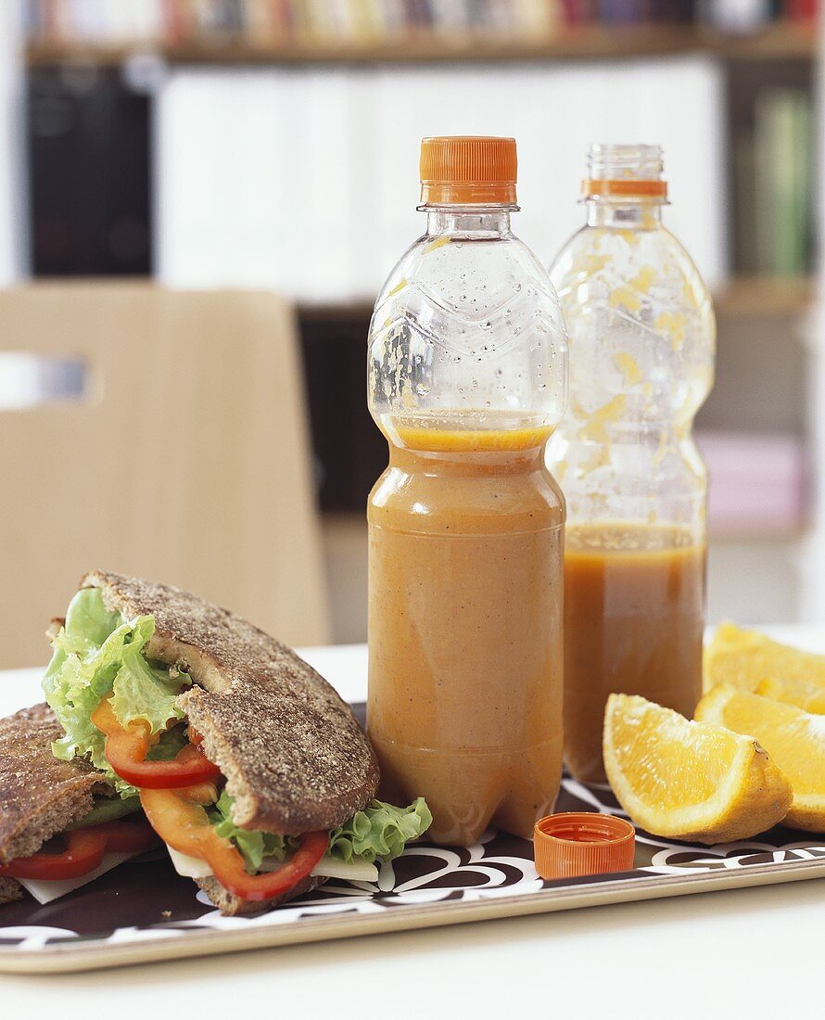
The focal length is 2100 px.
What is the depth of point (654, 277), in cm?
74.1
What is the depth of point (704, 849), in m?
0.649
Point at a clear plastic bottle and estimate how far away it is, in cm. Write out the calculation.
Pixel: (469, 510)
Opposite edges: (469, 138), (469, 842)
Span in the image = 842 - 138 = 704 px
True span ≈ 22.2 cm
Depth = focal length * true span / span in the image = 2100 * 22.2 / 704 = 66.2 cm
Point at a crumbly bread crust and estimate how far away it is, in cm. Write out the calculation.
Pixel: (255, 711)
Opposite edges: (99, 570), (349, 815)
Span in the image = sqrt((349 - 99)^2 + (815 - 570)^2) = 350 px
True span ≈ 10.6 cm
Depth = focal length * true span / span in the image = 2100 * 10.6 / 350 = 63.6 cm
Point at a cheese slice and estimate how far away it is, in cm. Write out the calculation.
Pixel: (319, 869)
Opposite edges: (172, 863), (376, 871)
Span in the image = sqrt((376 - 172)^2 + (871 - 863)^2) = 204 px
True span ≈ 6.0 cm
Depth = focal length * true span / span in the image = 2100 * 6.0 / 204 = 61.8 cm
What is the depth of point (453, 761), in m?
0.658
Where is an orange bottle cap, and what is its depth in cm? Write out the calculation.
Pixel: (582, 845)
Opposite edges: (533, 847), (635, 842)
Span in the image = sqrt((635 - 533)^2 + (847 - 842)^2) = 102 px
True span ≈ 3.0 cm
Depth = focal length * true span / span in the image = 2100 * 3.0 / 102 = 61.8 cm
